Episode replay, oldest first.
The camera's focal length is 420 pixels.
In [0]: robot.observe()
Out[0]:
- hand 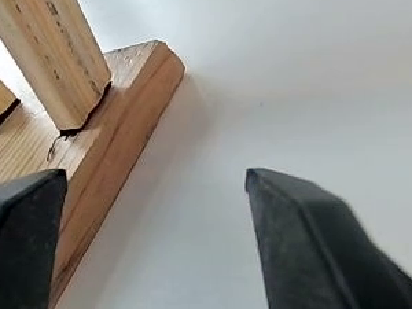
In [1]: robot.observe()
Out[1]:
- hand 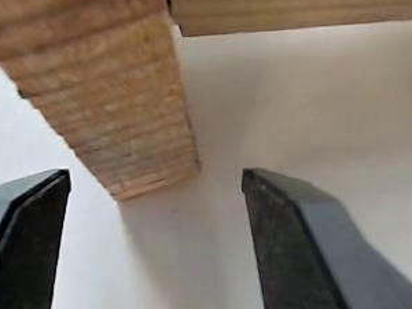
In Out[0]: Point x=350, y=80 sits 0.162 m from the camera.
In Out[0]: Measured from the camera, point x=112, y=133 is 0.189 m away.
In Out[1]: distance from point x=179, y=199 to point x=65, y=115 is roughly 0.051 m
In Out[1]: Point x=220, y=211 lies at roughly 0.117 m from the camera.
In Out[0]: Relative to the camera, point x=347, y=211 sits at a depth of 0.075 m.
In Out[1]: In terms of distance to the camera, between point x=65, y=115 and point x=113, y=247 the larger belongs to point x=113, y=247.
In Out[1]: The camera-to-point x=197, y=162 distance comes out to 0.114 m.
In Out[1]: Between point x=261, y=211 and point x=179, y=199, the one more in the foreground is point x=261, y=211.
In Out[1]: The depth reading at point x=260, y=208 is 0.093 m.
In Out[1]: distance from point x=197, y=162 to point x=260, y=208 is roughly 0.027 m
